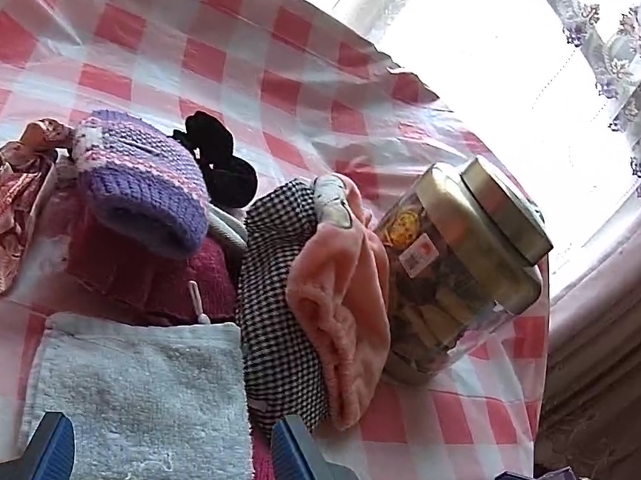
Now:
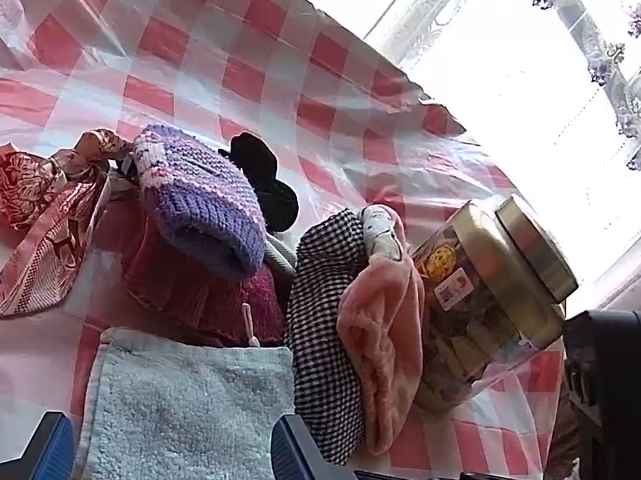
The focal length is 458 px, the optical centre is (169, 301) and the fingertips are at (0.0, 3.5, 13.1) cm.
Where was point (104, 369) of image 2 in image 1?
[46, 354]
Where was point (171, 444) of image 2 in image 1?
[112, 425]
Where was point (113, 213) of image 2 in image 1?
[61, 201]
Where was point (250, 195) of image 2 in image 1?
[193, 172]
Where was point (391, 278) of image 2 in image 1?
[340, 246]
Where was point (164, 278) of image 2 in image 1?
[107, 261]
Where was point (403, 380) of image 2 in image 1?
[368, 352]
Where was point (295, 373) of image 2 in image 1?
[245, 349]
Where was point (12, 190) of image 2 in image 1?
out of view
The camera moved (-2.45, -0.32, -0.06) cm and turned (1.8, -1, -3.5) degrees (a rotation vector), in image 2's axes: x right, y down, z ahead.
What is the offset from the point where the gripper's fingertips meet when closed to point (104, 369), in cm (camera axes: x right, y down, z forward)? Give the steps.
In image 1: (46, 354)
Lens distortion: small
Without the rotation = (46, 354) rotated by (-1.8, 1, 3.5) degrees = (51, 361)
Shift in x = 51 - 104 = -53 px
Pixels from centre = 51 - 169 = -118 px
Depth = (focal length × move right - pixels from centre × move ahead) / shift = (458 × (-2.45) - (-118) × (-0.06)) / (-53) = (-1122.1 - 7.08) / (-53) = -1129.18 / (-53) = 21.3 cm
Right of the camera = (x - centre x) × depth / focal length = (104 - 169) × 21.3 / 458 = -3.0 cm
Down from the camera = (y - centre y) × depth / focal length = (369 - 301) × 21.3 / 458 = 3.2 cm
Offset = (right, down, depth) - fingertips = (-3.0, 3.2, 21.3) - (0.0, 3.5, 13.1) = (-3.0, -0.3, 8.2) cm
Between the fingers? no
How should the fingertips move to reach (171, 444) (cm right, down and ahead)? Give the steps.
In image 1: (112, 425)
Lens distortion: small
Without the rotation = (112, 425) rotated by (-1.8, 1, 3.5) degrees = (112, 437)
Shift in x = 112 - 171 = -59 px
Pixels from centre = 112 - 169 = -57 px
Depth = (focal length × move right - pixels from centre × move ahead) / shift = (458 × (-2.45) - (-57) × (-0.06)) / (-59) = (-1122.1 - 3.42) / (-59) = -1125.52 / (-59) = 19.1 cm
Right of the camera ≈ 0.1 cm
Down from the camera ≈ 6.1 cm
Offset = (right, down, depth) - fingertips = (0.1, 6.1, 19.1) - (0.0, 3.5, 13.1) = (0.1, 2.6, 6.0) cm
Between the fingers? no
